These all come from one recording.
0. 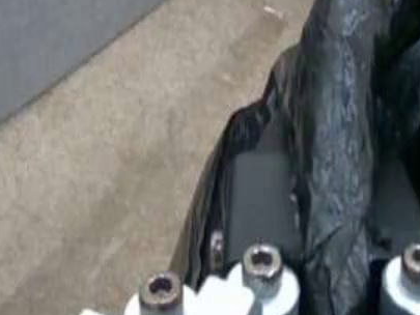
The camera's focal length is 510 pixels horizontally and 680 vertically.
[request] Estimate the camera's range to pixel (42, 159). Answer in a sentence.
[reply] The distance between the camera and pixel (42, 159) comes out to 0.609m.
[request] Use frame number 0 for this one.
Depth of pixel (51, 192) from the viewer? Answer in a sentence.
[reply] From where the picture was taken, pixel (51, 192) is about 0.587m away.
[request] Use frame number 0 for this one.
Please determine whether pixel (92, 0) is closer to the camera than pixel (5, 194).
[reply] No.
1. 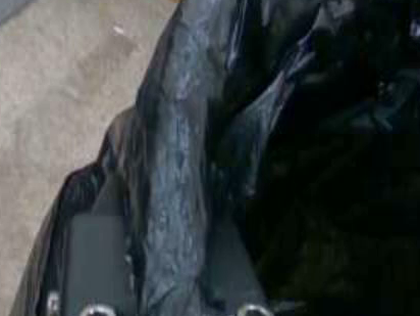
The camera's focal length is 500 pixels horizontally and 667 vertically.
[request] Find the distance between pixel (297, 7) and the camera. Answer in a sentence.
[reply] The picture puts pixel (297, 7) at a depth of 0.159m.
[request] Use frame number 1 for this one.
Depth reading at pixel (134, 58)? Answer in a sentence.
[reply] The depth of pixel (134, 58) is 0.870m.
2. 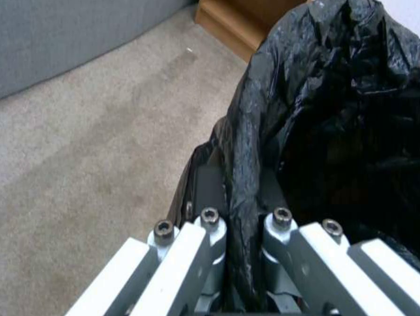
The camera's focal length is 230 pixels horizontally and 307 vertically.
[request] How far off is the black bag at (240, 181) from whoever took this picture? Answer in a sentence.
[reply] By my estimate, the black bag at (240, 181) is 0.105m from the camera.
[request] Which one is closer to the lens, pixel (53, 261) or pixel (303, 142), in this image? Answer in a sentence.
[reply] Weighing pixel (53, 261) against pixel (303, 142) for camera distance, the nearer is pixel (303, 142).
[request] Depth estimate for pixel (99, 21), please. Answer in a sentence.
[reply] Pixel (99, 21) sits 0.587m from the camera.
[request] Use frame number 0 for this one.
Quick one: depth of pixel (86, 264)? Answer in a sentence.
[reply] Pixel (86, 264) has a depth from the camera of 0.550m.
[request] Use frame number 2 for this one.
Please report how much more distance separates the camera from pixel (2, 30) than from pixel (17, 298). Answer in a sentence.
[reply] The range offset of pixel (2, 30) beyond pixel (17, 298) is 0.086m.
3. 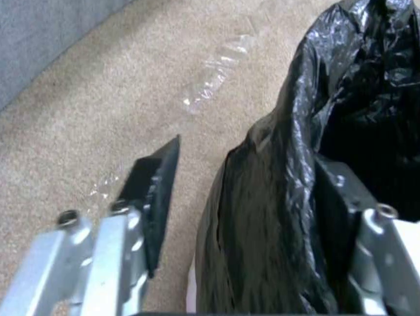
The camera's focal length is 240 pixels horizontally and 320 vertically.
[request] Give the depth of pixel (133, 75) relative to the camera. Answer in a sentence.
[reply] The distance between the lens and pixel (133, 75) is 0.411m.
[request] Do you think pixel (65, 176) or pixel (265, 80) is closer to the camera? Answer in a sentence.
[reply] Of pixel (65, 176) and pixel (265, 80), the one in front from the camera's view is pixel (65, 176).
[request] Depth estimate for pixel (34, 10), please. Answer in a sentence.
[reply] Measured from the camera, pixel (34, 10) is 0.287m away.
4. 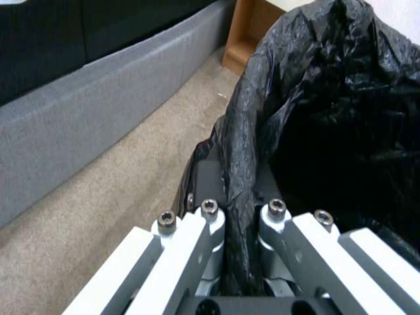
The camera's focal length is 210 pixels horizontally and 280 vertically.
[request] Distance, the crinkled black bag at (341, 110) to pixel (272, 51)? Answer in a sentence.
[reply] Measured point to point, the crinkled black bag at (341, 110) and pixel (272, 51) are 0.083m apart.
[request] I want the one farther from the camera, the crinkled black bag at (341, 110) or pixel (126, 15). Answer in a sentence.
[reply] From the camera's viewpoint, the farther of the crinkled black bag at (341, 110) and pixel (126, 15) is pixel (126, 15).
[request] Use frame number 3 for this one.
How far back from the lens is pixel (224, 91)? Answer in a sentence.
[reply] The z-distance from the camera to pixel (224, 91) is 0.464m.
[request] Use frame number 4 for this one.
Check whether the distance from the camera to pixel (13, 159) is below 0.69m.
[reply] Yes.
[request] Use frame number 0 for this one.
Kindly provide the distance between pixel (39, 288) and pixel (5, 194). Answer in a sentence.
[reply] The vector from pixel (39, 288) to pixel (5, 194) has a length of 0.099m.
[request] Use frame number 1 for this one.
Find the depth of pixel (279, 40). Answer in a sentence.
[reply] Looking through the camera, pixel (279, 40) is about 0.157m away.
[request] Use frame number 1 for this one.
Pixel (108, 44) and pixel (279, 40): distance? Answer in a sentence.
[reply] The segment joining pixel (108, 44) and pixel (279, 40) has a length of 0.738m.
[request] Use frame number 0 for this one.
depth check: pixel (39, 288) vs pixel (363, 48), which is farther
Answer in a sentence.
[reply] Depth comparison of pixel (39, 288) and pixel (363, 48): the farther is pixel (39, 288).
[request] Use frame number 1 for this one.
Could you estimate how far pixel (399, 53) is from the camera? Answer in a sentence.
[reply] The picture puts pixel (399, 53) at a depth of 0.190m.
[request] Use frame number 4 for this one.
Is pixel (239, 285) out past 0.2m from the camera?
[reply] No.
